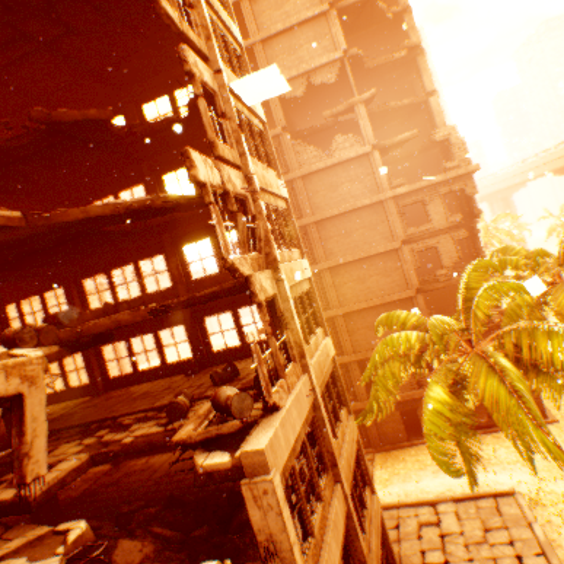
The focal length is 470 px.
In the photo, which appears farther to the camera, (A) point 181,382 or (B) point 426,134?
(B) point 426,134

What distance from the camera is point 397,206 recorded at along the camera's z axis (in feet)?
97.4

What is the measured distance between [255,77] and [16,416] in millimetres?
5371

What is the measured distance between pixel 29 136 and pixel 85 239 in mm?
3529

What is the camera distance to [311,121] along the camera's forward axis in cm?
4068

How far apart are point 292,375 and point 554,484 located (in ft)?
56.9

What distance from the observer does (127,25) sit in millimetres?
14061

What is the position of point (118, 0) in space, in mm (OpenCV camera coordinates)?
(-4464, -7657, 12096)

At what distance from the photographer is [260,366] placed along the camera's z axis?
9.63m

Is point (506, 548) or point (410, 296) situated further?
point (410, 296)

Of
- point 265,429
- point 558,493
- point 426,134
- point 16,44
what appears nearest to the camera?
point 265,429

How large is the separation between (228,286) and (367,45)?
30.8m

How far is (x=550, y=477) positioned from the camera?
76.7ft

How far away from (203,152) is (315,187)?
13.7 m

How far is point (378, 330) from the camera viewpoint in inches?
734

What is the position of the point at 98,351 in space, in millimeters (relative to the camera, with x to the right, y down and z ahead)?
(-8041, 3001, 19699)

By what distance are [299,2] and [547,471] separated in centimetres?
3012

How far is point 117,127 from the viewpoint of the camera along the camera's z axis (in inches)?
556

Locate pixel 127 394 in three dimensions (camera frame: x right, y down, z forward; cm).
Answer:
(-599, 427, 1754)

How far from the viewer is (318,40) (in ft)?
97.6

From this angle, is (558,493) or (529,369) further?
(558,493)

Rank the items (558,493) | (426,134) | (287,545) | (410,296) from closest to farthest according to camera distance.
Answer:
(287,545)
(558,493)
(410,296)
(426,134)

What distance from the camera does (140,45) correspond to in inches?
607
